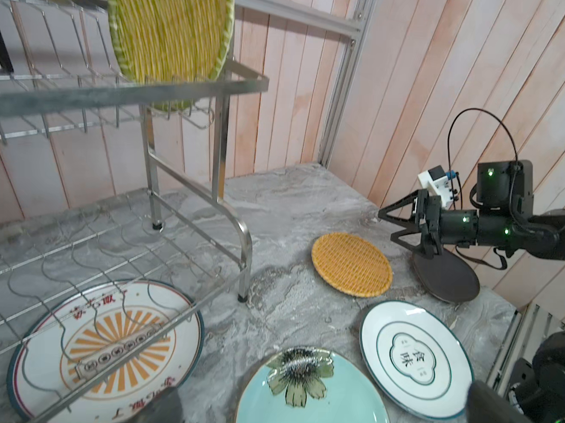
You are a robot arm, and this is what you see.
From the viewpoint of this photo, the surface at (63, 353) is 39 centimeters away.
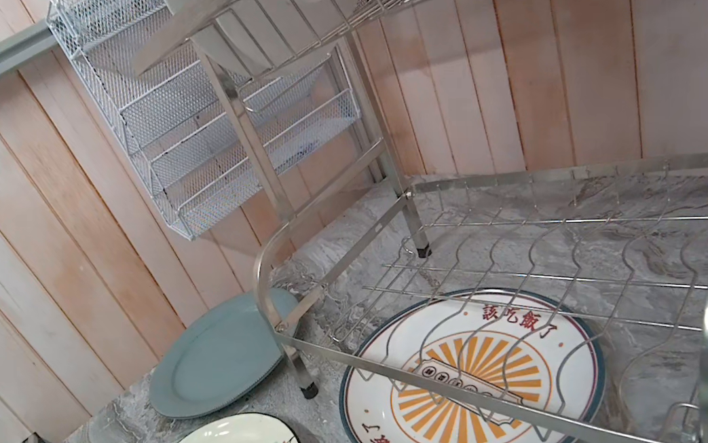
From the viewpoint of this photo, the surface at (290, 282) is 69 centimeters away.
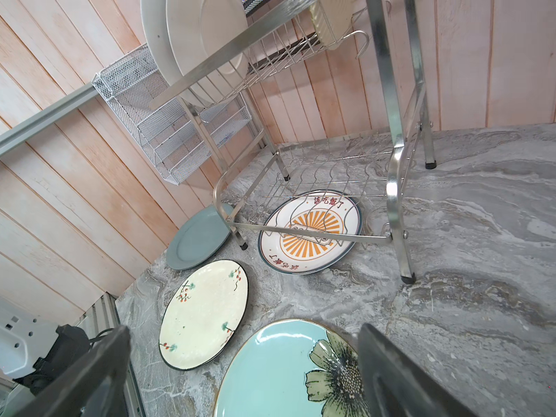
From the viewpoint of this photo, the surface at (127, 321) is 53 centimeters away.
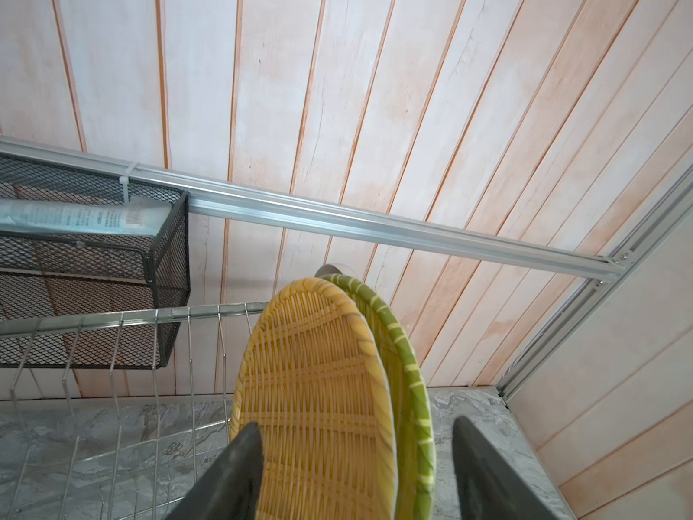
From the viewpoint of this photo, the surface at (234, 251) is 41 centimeters away.
